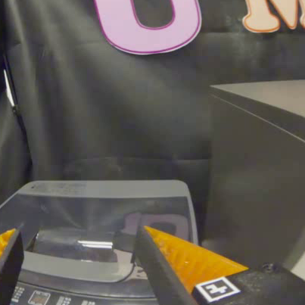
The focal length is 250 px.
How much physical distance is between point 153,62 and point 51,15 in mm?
158

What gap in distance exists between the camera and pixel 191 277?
9.8 cm

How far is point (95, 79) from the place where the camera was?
1.027 feet

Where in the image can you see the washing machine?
(86, 304)

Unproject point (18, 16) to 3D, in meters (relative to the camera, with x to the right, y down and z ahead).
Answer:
(-0.171, -0.215, 0.254)

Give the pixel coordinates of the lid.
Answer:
(105, 210)

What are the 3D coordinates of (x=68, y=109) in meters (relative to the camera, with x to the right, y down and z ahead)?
(-0.115, -0.068, 0.323)

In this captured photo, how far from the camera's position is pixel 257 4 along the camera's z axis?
0.259 m

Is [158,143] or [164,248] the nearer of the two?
[164,248]

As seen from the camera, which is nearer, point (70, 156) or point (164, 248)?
point (164, 248)

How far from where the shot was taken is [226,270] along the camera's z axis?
10.1 cm

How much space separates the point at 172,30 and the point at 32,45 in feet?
0.624

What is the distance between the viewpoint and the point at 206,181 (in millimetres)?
369

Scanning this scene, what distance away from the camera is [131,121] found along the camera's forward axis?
1.105 feet

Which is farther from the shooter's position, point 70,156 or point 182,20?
point 70,156

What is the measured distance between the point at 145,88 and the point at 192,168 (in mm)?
147

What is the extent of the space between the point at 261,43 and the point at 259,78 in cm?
5.6

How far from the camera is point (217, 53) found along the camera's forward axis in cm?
29.7

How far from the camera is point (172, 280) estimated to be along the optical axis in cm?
9.7
